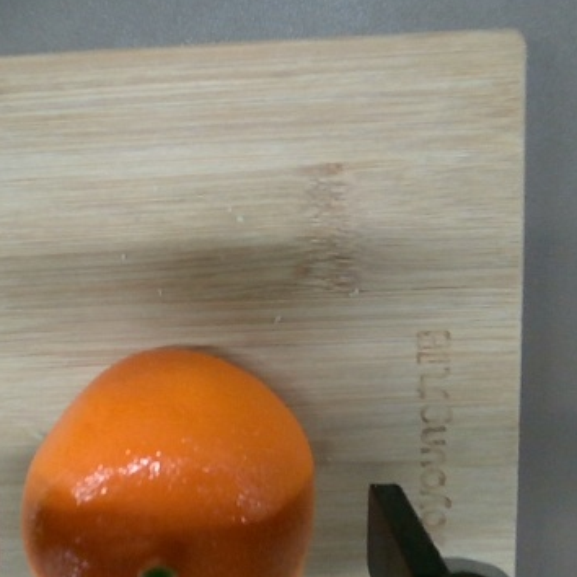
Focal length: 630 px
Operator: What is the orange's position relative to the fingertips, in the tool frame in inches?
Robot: 0.1 inches to the left, 0.5 inches up and 0.9 inches back
